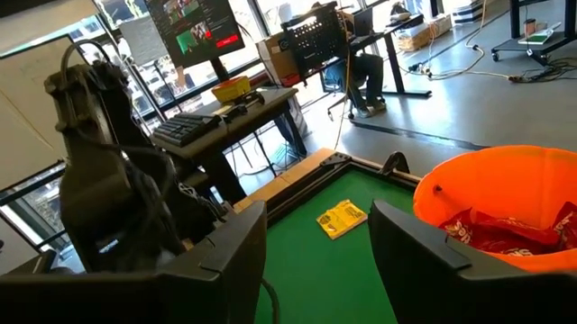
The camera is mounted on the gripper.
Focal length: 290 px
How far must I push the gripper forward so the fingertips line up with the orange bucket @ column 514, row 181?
23.0 cm.
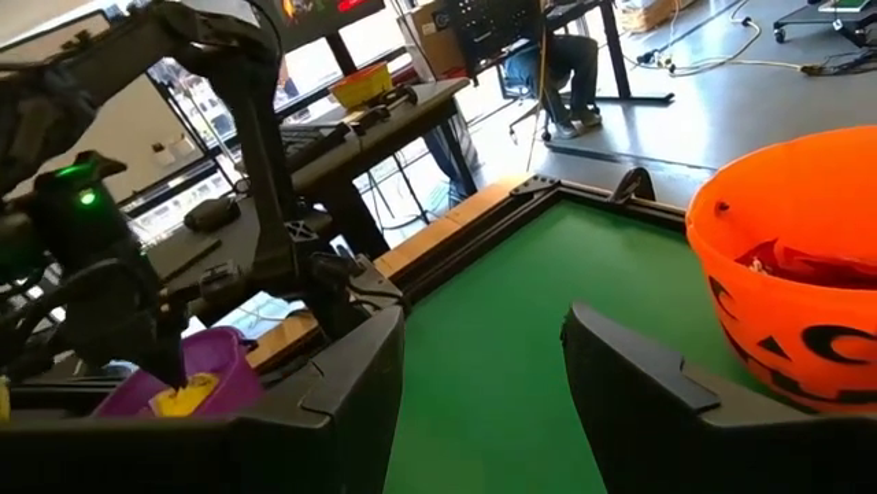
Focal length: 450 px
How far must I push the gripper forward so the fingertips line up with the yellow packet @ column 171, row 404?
24.2 cm.
